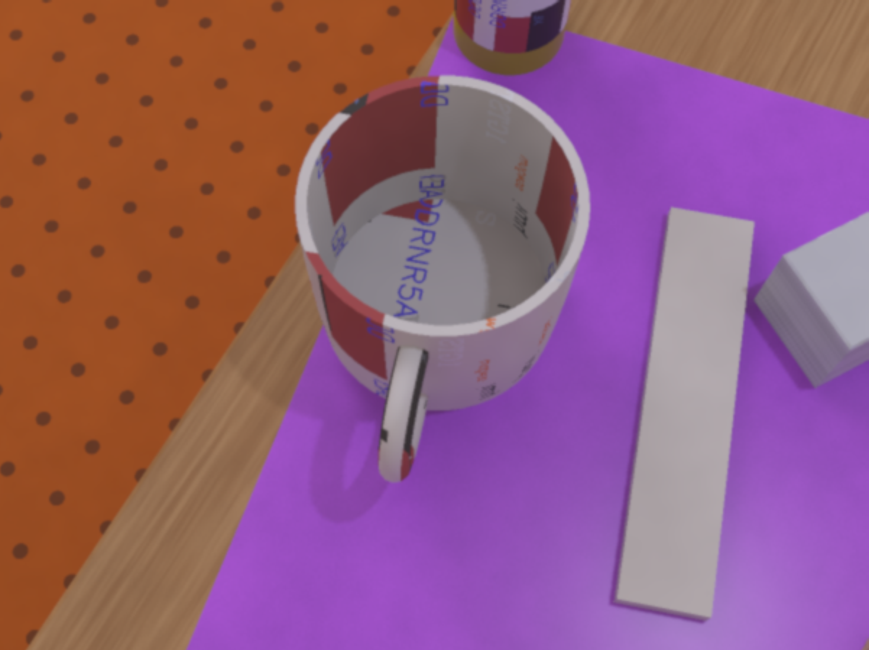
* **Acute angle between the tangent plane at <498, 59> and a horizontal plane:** 90 deg
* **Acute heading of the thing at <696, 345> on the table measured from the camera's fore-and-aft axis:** 9 deg
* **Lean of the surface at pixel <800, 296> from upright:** 0 deg
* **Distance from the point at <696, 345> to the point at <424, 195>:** 11.4 cm
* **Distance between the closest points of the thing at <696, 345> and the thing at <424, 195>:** 3.5 cm
